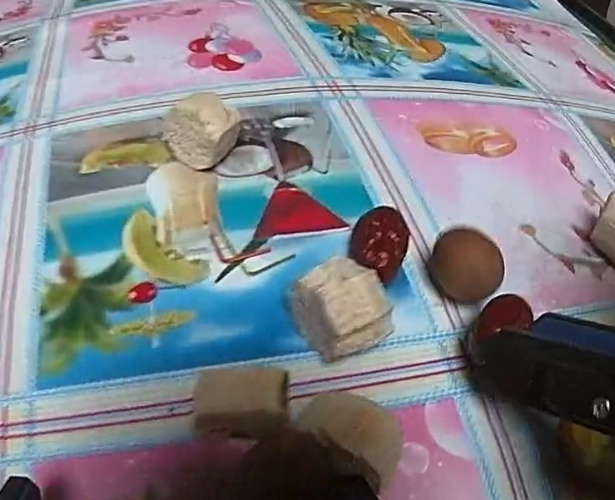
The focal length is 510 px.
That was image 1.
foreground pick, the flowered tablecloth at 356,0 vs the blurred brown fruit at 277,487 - the blurred brown fruit
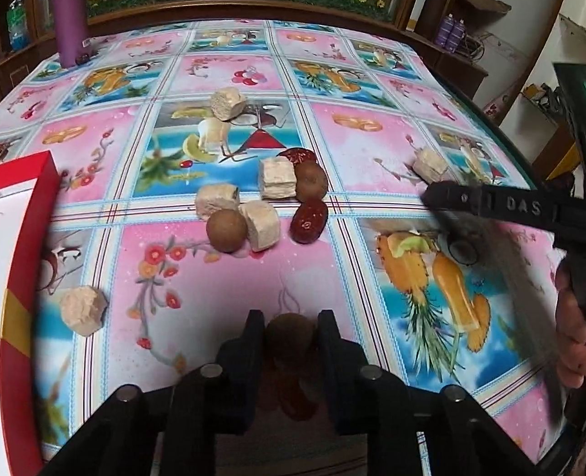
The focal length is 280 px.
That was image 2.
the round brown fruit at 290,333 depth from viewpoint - 11.3 centimetres
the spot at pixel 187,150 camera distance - 19.0 centimetres
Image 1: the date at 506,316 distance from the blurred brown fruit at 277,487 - 8.2 centimetres
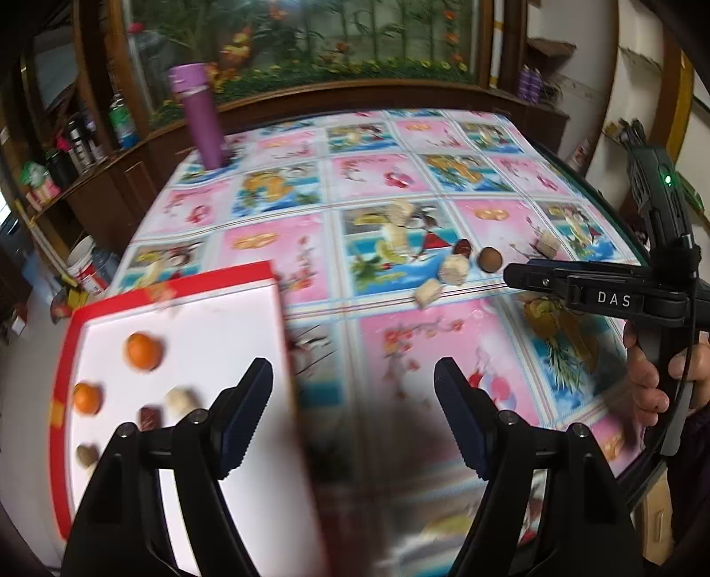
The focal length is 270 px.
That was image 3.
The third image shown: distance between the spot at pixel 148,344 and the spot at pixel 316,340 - 14.4 centimetres
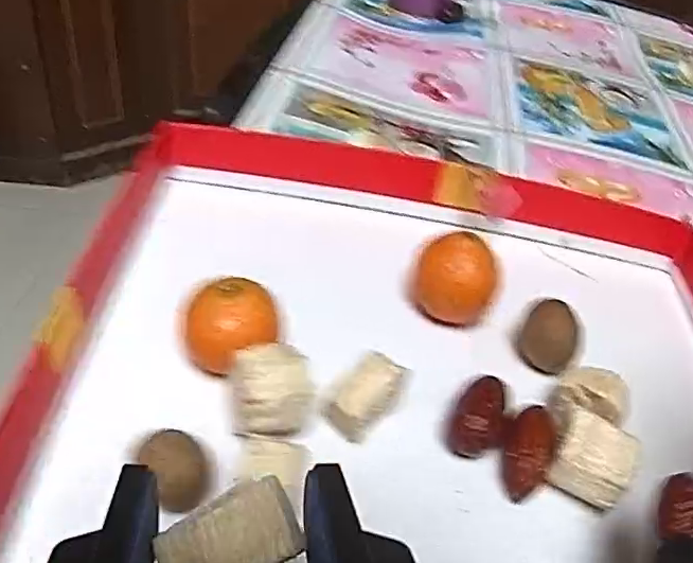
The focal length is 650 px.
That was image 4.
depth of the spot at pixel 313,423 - 19.9 centimetres
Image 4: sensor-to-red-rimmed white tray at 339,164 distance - 28.5 centimetres
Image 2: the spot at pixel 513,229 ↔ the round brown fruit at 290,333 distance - 24.9 centimetres
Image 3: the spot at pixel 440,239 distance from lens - 27.7 centimetres
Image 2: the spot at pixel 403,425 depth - 5.4 centimetres
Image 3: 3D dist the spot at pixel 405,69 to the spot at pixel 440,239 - 127.6 centimetres
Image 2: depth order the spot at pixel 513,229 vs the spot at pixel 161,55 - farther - the spot at pixel 161,55
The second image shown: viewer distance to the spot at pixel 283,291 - 13.8 centimetres
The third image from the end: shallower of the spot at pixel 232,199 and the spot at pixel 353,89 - the spot at pixel 232,199
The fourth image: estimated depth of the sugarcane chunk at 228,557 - 10.1 centimetres
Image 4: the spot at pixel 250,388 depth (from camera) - 17.9 centimetres
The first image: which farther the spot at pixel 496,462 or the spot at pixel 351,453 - the spot at pixel 496,462
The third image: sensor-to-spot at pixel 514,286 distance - 17.8 centimetres
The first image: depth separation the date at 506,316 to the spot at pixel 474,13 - 22.6 centimetres
